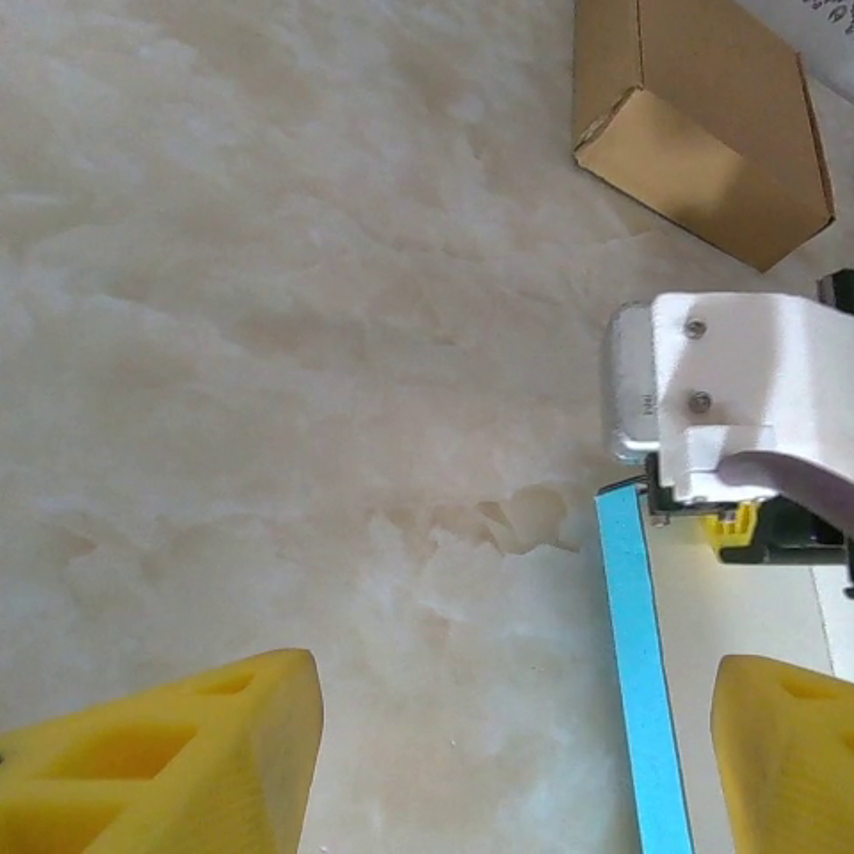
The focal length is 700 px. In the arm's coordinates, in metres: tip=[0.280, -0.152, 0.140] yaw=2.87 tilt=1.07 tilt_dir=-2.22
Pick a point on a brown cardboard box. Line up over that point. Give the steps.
Brown cardboard box: pixel (694, 120)
Where the gripper would land: (251, 744)
Error right in the image ≈ 0.147 m
Error up in the image ≈ 0.288 m
Image right, in the arm's axes = (cos(yaw), sin(yaw)) = (cos(2.87), sin(2.87)) = (-0.963, 0.268)
Image up, in the arm's axes = (-sin(yaw), cos(yaw)) = (-0.268, -0.963)
Move = error right × image right + error up × image up = 0.147 × (-0.963, 0.268) + 0.288 × (-0.268, -0.963) = (-0.219, -0.238) m
New position = tip + move = (0.280, -0.152) + (-0.219, -0.238) = (0.061, -0.390) m
Distance to move = √((-0.219)² + (-0.238)²) = 0.323 m
Already lined up (within 0.02 m)? 0.323 ≥ 0.02, so no
